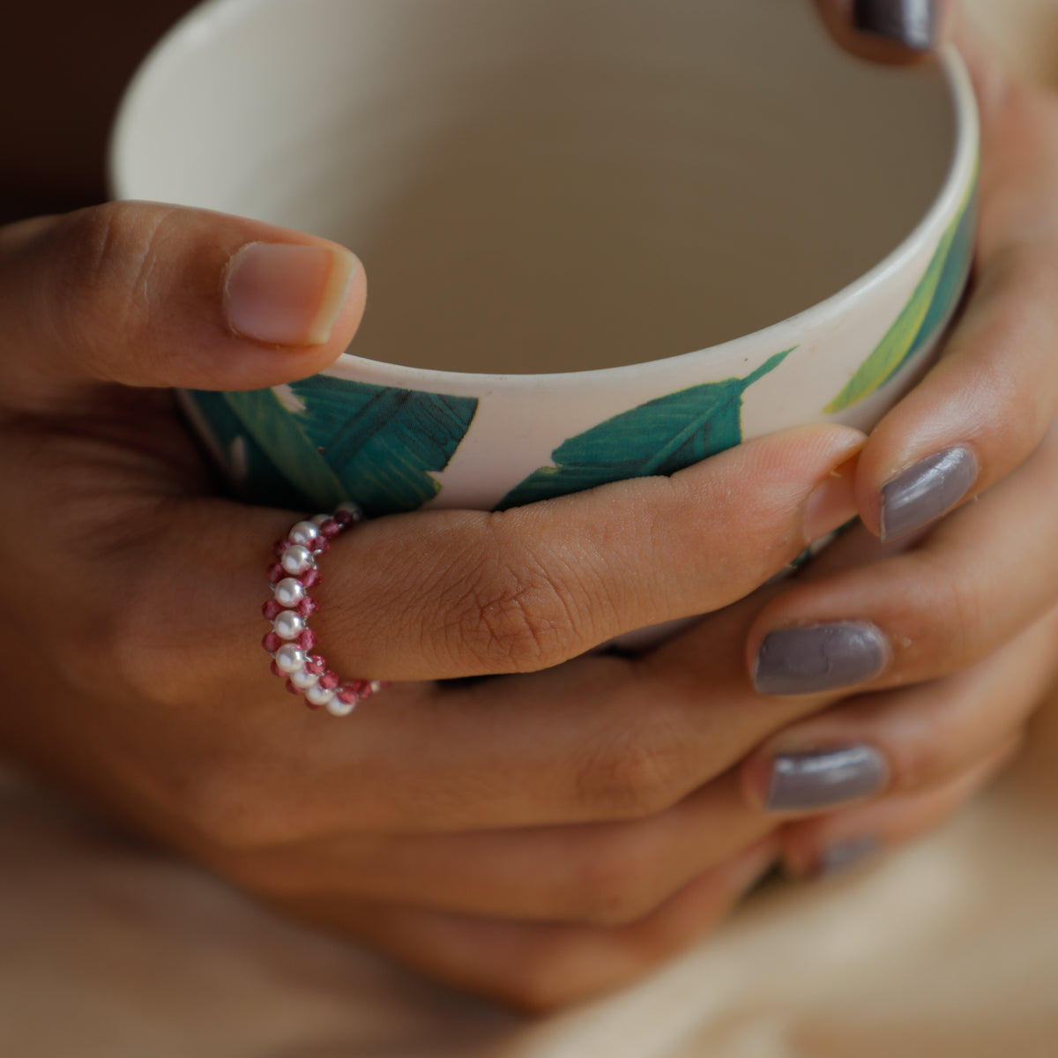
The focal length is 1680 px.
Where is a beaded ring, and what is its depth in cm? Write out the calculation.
Location: (301, 608)
Edges: (301, 522), (314, 708)
Size in pixels = sqrt((314 - 301)**2 + (708 - 522)**2) = 186 px
Physical size ~ 2.1 cm
Distance = focal length * physical size / size in pixels = 1680 * 2.1 / 186 = 19.0 cm
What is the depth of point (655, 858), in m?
0.23
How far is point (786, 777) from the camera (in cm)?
22.5
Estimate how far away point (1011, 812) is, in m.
0.26
